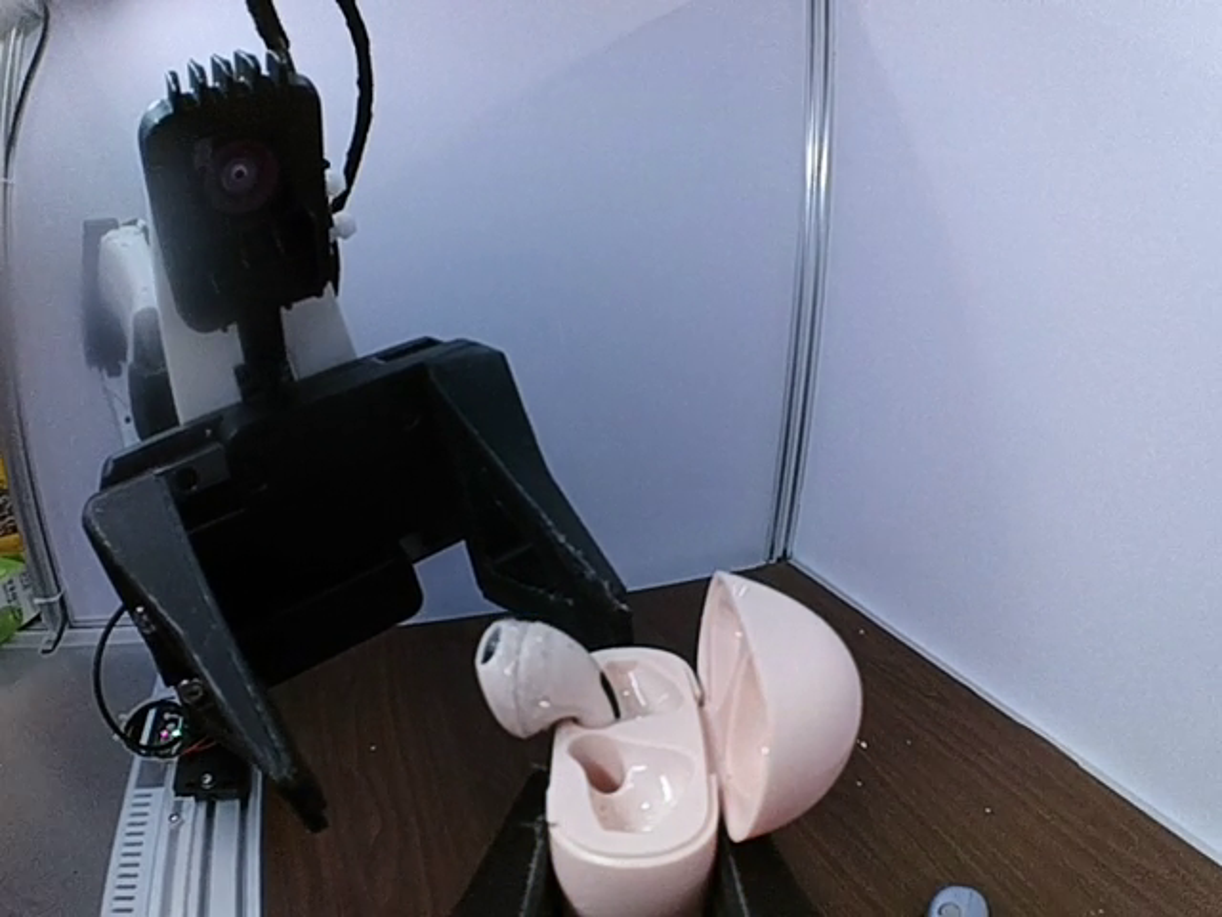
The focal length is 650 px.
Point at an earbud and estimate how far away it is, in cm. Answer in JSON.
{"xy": [535, 679], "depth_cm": 8.1}
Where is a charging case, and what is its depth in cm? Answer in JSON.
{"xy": [659, 765], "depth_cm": 7.5}
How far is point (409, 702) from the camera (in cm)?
57.7
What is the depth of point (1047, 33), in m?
0.459
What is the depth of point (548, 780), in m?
0.079
